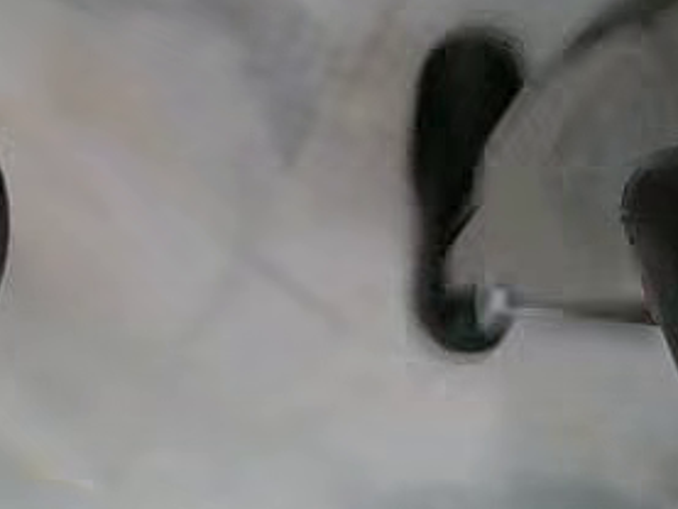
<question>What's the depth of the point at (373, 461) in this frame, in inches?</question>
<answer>approximately 24.6 in</answer>
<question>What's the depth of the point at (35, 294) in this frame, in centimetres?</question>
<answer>approximately 59.4 cm</answer>
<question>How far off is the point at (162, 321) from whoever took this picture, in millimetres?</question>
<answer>approximately 600 mm</answer>
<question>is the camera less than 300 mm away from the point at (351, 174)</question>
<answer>no</answer>
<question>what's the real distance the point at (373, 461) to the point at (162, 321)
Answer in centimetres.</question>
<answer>approximately 15.3 cm</answer>
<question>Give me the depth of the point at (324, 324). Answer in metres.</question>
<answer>approximately 0.604 m</answer>
